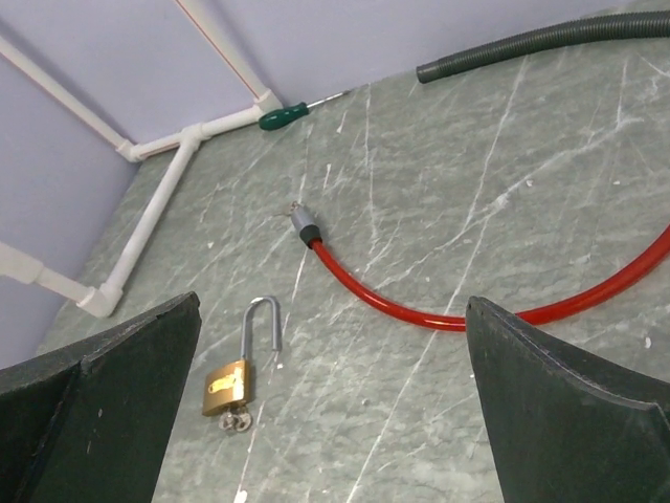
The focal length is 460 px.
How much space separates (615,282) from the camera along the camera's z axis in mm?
345

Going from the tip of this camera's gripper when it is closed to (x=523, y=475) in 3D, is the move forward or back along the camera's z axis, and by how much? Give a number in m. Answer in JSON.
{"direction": "back", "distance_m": 0.051}

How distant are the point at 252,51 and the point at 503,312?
27.14 inches

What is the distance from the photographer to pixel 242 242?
0.63 meters

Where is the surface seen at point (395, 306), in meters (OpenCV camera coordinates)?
(0.058, 0.053, 0.436)

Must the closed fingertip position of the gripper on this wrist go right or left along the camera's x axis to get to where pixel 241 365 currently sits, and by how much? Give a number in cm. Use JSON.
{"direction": "left", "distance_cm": 9.7}

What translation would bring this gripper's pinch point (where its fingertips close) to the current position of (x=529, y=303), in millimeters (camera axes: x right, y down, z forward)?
(167, 26, 231)

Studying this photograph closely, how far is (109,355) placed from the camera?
0.10 meters

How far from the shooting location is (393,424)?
0.38 meters

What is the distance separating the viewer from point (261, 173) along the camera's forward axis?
703 mm

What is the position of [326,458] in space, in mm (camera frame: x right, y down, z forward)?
(-8, 181, 397)

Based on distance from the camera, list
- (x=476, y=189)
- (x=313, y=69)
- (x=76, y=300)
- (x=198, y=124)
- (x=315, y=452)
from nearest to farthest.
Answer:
(x=315, y=452), (x=476, y=189), (x=76, y=300), (x=313, y=69), (x=198, y=124)

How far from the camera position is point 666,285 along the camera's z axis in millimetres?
334

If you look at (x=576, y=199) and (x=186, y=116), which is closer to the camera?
(x=576, y=199)

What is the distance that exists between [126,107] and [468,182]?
0.70m

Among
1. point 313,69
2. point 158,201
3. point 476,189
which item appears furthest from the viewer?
point 158,201

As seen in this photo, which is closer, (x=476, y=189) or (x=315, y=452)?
(x=315, y=452)

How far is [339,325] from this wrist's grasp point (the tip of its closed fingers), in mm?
324

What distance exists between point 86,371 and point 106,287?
668 millimetres

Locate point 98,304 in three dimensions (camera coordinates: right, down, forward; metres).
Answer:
(-0.344, 0.077, 0.670)

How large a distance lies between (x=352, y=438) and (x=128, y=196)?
0.72m

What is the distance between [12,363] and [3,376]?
818mm

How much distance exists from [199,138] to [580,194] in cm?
66.6

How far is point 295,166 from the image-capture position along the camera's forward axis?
0.67 metres

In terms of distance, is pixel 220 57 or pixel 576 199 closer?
pixel 576 199

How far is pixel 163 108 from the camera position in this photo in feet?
2.81

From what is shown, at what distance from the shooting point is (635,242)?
36.3 centimetres
